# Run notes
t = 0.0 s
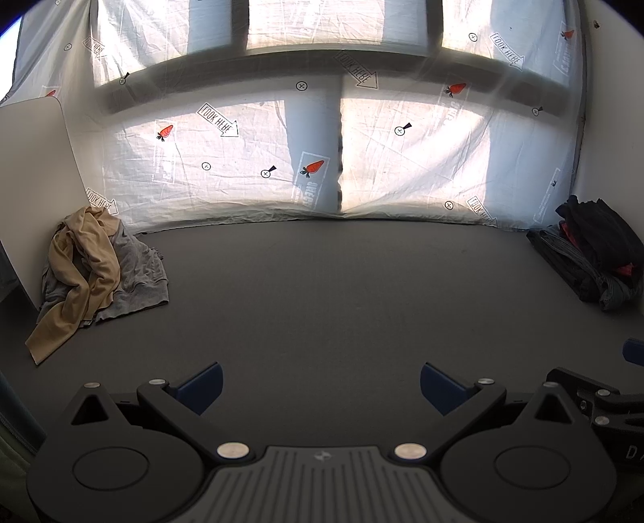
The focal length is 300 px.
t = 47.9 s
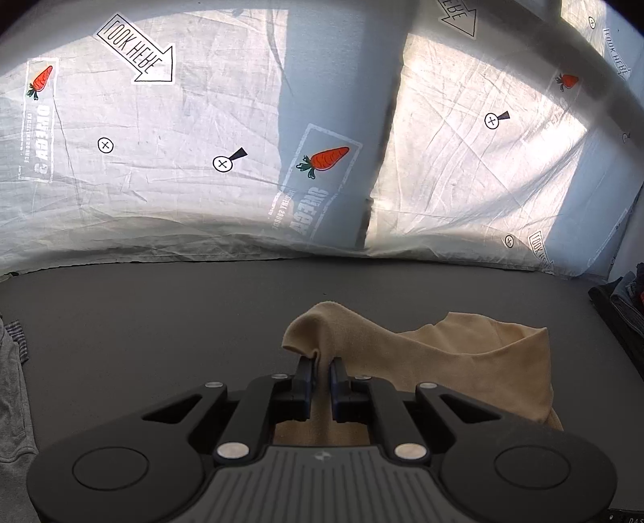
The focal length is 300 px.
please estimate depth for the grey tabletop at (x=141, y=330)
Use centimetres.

32.2 cm

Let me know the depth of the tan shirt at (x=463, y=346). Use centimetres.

32.3 cm

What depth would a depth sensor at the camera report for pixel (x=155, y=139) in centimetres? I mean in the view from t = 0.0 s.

74.0 cm

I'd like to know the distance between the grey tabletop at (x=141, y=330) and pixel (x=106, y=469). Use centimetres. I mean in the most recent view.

32.8 cm

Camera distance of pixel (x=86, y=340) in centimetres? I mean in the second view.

29.0 cm

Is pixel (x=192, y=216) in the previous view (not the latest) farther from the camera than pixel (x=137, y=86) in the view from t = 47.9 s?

Yes

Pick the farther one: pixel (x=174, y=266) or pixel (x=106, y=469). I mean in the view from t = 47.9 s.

Pixel (x=174, y=266)

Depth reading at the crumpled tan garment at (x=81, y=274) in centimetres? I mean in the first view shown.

55.0 cm

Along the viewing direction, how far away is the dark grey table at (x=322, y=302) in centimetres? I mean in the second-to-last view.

56.9 cm

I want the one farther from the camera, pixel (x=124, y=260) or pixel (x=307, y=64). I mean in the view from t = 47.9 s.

Pixel (x=124, y=260)

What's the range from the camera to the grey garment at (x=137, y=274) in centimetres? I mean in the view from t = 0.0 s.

63.9 cm

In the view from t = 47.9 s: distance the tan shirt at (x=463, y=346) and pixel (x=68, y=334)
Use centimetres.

50.2 cm

